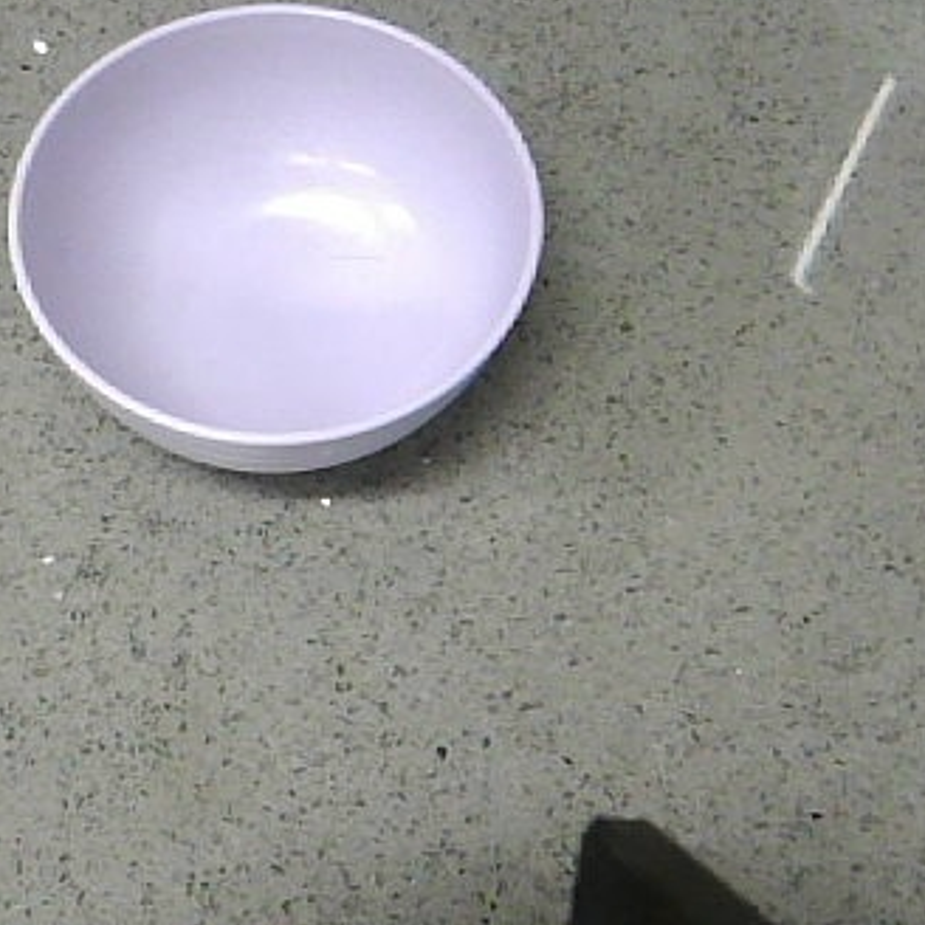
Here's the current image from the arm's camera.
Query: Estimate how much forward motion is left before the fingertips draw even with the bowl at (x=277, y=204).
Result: 0.307 m.
